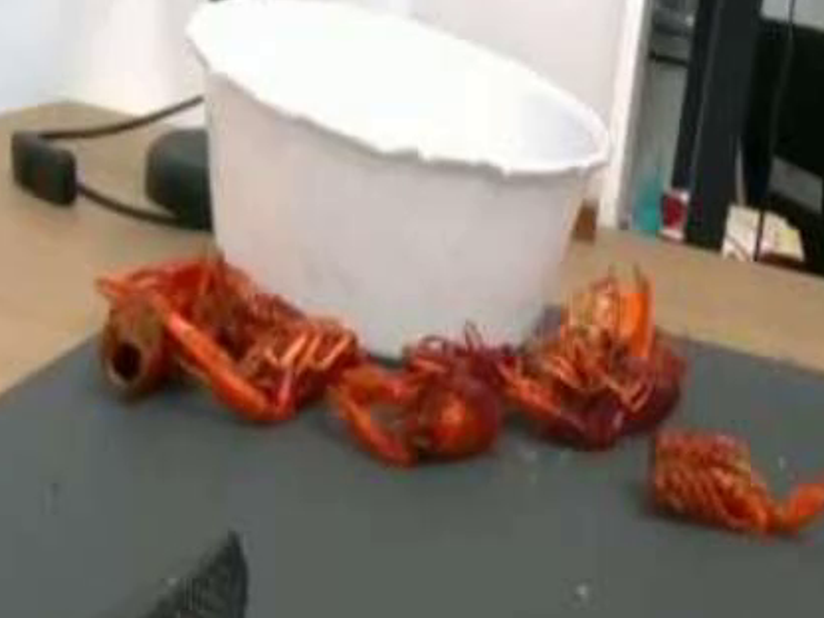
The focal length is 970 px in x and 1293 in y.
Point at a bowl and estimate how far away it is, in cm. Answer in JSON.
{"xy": [399, 171], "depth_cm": 43.4}
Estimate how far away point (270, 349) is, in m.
0.418
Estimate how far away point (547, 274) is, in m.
0.507
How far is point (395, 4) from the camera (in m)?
0.794
